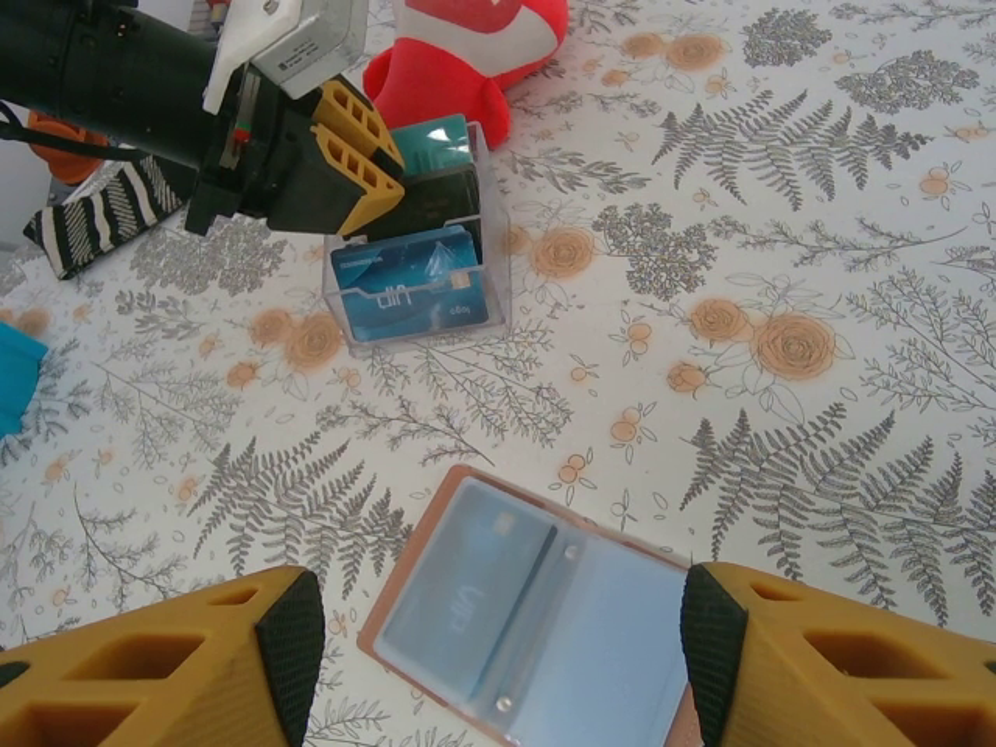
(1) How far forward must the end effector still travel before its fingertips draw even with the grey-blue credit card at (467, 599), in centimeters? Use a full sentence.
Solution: The axial distance from the jaws to the grey-blue credit card at (467, 599) is 14.6 centimeters.
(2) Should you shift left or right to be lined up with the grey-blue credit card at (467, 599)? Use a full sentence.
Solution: Relative to the gripper, the grey-blue credit card at (467, 599) is on the left.
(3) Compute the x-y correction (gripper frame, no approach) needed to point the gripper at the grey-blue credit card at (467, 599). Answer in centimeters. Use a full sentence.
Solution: The alignment correction needed for the grey-blue credit card at (467, 599) in the gripper's own frame is 1.6 centimeters left and 15.5 centimeters down.
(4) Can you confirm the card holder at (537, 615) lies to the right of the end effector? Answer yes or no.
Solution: yes
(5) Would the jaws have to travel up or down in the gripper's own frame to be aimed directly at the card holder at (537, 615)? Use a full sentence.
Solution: To aim directly at the card holder at (537, 615), the end effector must shift, in its own frame, down.
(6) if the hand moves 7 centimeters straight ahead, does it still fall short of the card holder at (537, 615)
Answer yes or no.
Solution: yes
